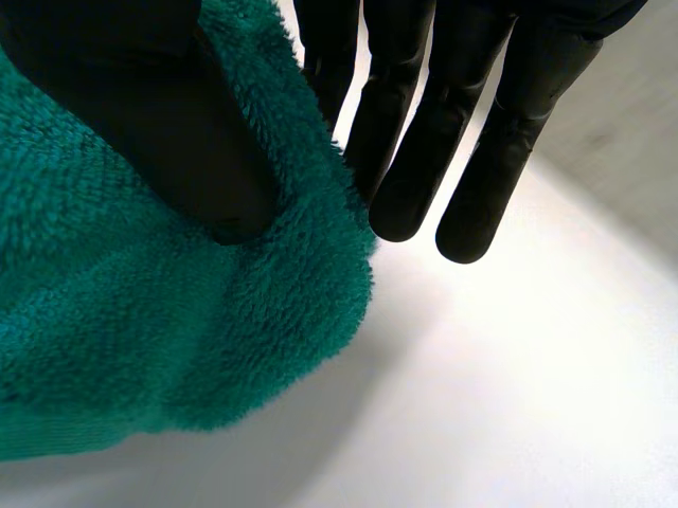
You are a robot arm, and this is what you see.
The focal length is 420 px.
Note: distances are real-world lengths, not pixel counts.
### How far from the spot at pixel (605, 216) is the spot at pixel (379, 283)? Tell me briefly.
17.5 inches

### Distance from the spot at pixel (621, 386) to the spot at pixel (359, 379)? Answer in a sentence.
The distance is about 7.8 inches.

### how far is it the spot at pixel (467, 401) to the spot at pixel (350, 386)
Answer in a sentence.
My estimate is 2.6 inches.

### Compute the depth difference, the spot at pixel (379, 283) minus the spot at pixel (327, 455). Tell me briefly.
Around 3.0 inches deeper.

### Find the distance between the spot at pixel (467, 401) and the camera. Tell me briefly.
8.2 inches, roughly.

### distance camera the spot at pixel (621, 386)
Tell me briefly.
About 10.8 inches from the camera.

